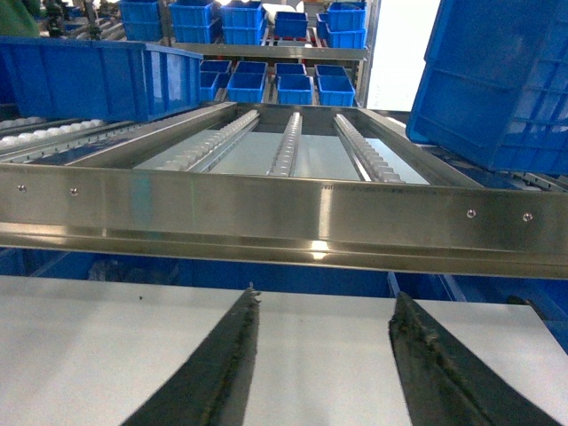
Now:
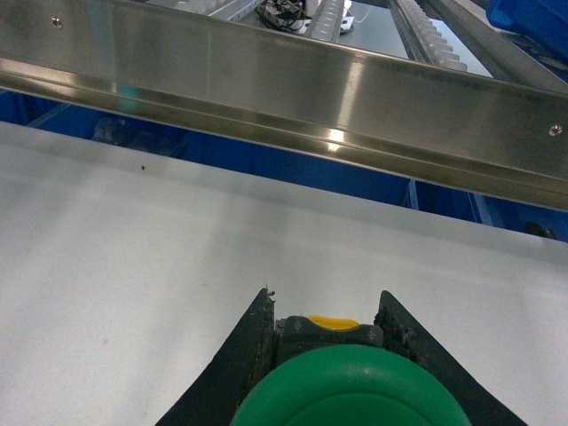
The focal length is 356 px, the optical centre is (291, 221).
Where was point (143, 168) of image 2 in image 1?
[141, 298]
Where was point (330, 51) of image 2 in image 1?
[289, 183]
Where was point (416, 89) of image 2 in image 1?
[358, 200]
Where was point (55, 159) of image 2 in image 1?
[61, 301]
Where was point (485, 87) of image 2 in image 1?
[408, 191]
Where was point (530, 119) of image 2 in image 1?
[450, 209]
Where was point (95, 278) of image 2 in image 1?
[101, 407]
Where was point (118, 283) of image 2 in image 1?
[123, 409]
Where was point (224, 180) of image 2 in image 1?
[214, 298]
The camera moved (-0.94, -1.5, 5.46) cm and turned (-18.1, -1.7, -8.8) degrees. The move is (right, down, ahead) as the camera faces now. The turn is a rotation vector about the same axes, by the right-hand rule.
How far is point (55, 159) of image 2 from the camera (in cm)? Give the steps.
Match in image 1: (61, 301)
Lens distortion: small
With the camera's turn undone = (61, 301) rotated by (18.1, 1.7, 8.8) degrees = (76, 153)
Disparity in x = 76 - 55 = 21 px
Pixels from centre = 76 - 291 = -215 px
Depth = (focal length · move right - pixels from centre · move ahead) / disparity = (356 · (-0.94) - (-215) · 5.46) / 21 = (-334.64 - (-1173.9)) / 21 = 839.26 / 21 = 40.0 cm
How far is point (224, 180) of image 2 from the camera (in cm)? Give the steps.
Match in image 1: (214, 298)
Lens distortion: small
With the camera's turn undone = (214, 298) rotated by (18.1, 1.7, 8.8) degrees = (224, 173)
Disparity in y = 173 - 180 = -7 px, too small to triangulate
Depth ≈ 40.5 cm
